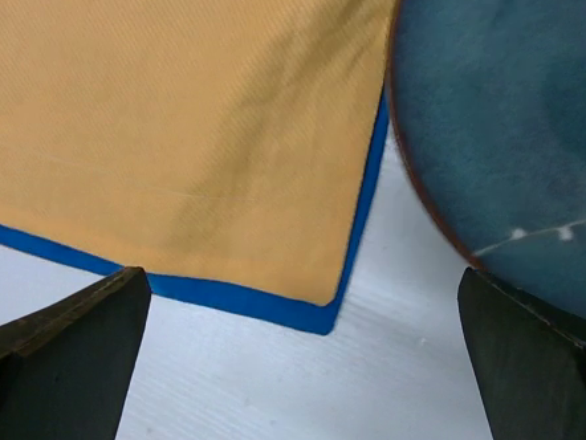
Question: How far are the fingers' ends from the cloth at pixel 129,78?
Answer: 0.168 m

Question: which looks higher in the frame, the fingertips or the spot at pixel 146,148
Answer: the spot at pixel 146,148

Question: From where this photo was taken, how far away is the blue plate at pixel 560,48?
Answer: 0.214 m

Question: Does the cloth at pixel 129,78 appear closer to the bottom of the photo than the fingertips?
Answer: no

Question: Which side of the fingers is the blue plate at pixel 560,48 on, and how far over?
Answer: right by 0.106 m

